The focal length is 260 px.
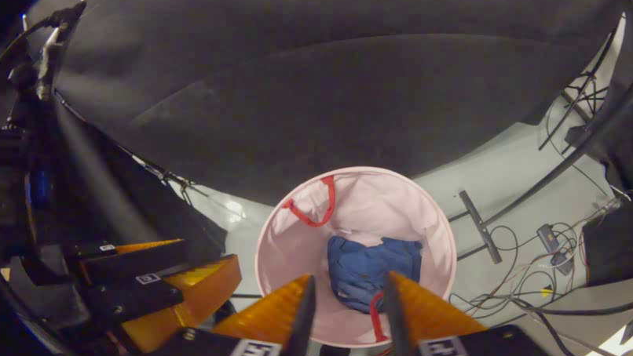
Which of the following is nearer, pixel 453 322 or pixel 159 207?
pixel 453 322

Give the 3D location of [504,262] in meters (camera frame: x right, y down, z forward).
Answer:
(0.672, 0.357, 0.679)

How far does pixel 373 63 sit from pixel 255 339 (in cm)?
50.5

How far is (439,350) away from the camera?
56 millimetres

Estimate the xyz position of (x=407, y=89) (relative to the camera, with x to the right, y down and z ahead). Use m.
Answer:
(0.198, -0.225, 0.504)

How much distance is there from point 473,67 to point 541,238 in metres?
0.774

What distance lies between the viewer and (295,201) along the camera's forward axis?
1.681 ft

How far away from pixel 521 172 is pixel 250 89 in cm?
105.6

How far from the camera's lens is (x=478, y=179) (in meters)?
0.855

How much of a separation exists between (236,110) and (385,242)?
23.61 inches

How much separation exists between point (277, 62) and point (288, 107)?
12.8cm

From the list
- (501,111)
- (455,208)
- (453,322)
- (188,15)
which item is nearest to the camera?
(453,322)

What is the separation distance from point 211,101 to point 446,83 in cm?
52.3

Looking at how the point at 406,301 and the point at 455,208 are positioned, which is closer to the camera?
the point at 406,301

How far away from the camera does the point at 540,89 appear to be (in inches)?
19.13

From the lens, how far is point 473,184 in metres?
0.854

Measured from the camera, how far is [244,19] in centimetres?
34.3

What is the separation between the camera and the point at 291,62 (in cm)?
42.7

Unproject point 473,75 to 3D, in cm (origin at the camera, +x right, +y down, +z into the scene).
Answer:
(35.6, -27.5, 45.7)

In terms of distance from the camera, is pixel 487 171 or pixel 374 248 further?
pixel 487 171

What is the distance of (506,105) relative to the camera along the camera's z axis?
55.9 centimetres

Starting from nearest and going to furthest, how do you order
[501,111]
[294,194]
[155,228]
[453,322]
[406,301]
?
[453,322], [406,301], [294,194], [501,111], [155,228]

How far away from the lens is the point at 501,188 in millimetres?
805
